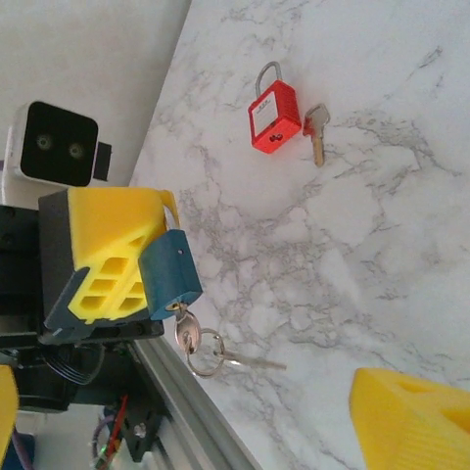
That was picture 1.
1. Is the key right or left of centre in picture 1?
Right
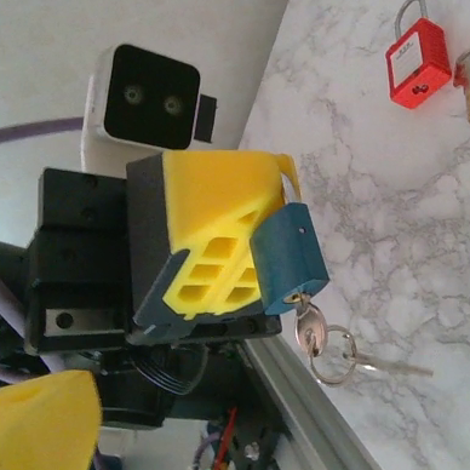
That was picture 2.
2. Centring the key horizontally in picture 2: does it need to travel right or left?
Left
